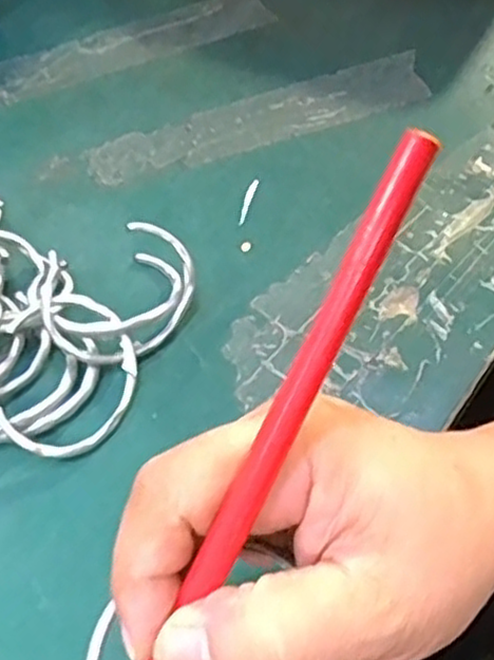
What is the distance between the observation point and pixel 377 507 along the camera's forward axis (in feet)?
0.59

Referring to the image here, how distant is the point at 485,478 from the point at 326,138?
247 millimetres

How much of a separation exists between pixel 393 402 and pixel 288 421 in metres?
0.15

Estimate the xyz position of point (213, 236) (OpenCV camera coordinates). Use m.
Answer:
(-0.017, -0.048, 0.368)

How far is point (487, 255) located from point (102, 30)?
29.1 cm

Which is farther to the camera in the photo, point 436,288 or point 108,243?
point 108,243

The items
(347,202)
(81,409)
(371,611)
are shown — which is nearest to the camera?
(371,611)

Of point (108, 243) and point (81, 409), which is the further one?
point (108, 243)

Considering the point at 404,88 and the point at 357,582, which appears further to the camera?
the point at 404,88

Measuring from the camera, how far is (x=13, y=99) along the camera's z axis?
0.44 metres

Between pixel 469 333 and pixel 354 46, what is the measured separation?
0.21 metres

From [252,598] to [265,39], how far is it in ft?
1.20

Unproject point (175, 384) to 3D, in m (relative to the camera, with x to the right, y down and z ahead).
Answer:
(-0.031, 0.023, 0.327)

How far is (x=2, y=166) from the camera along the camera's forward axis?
1.342 feet

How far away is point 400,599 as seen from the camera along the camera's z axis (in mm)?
176

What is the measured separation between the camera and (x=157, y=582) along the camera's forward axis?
0.588ft

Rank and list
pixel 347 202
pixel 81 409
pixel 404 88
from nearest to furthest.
pixel 81 409
pixel 347 202
pixel 404 88

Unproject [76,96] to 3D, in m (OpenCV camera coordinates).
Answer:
(-0.103, -0.141, 0.435)

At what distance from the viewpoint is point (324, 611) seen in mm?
172

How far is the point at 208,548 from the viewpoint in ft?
0.60

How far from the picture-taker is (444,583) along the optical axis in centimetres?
18.1

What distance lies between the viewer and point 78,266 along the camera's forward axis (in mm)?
367

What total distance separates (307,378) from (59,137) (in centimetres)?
30.1
